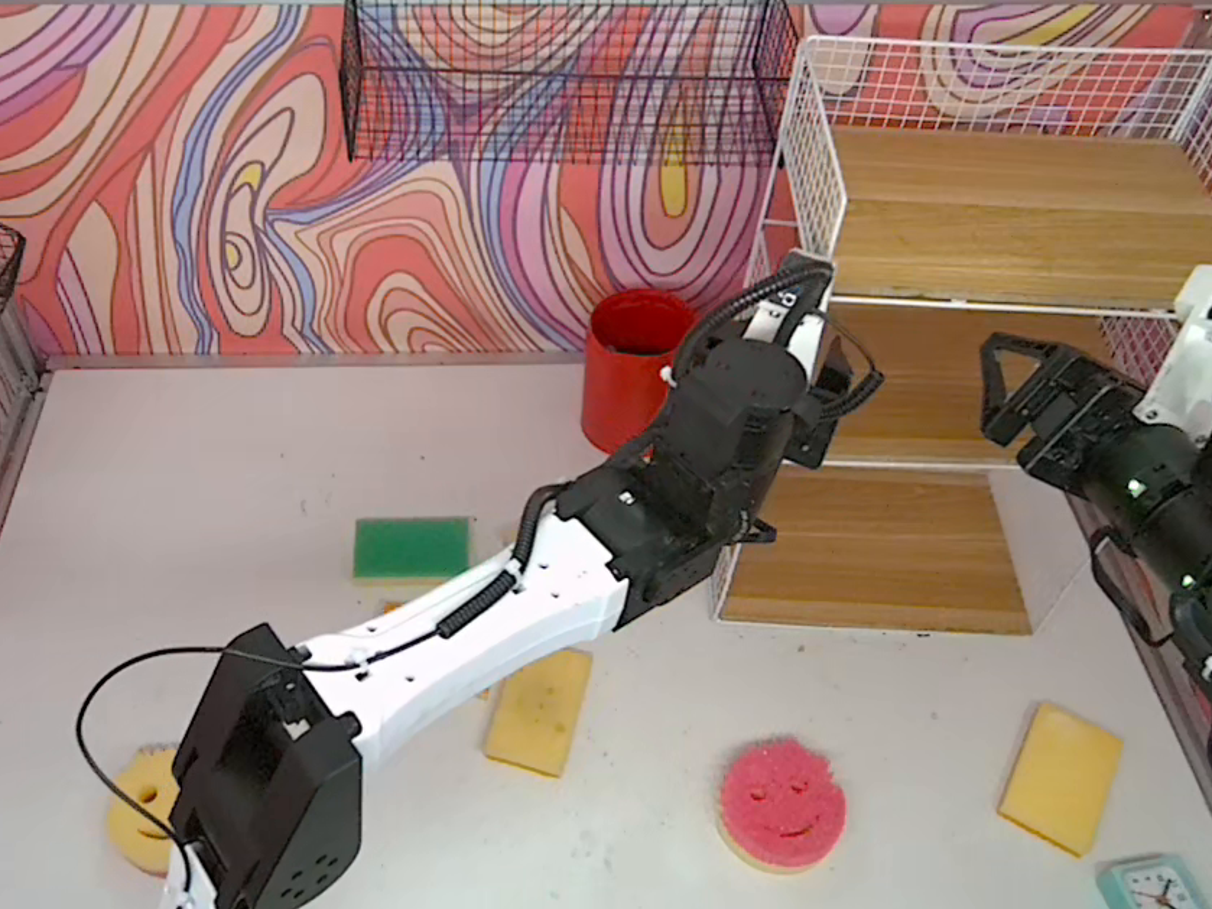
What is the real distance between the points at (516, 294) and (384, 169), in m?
0.21
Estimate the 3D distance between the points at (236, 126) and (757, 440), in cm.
69.5
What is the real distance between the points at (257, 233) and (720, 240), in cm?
50.8
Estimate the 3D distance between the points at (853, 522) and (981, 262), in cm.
42.2
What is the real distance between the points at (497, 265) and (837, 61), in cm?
40.4
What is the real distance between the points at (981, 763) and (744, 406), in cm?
53.3
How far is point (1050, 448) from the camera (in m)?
0.58
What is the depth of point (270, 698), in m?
0.56
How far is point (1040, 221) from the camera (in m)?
0.75
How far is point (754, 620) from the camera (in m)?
1.01
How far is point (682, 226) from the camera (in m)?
1.16
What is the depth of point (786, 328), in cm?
64.0
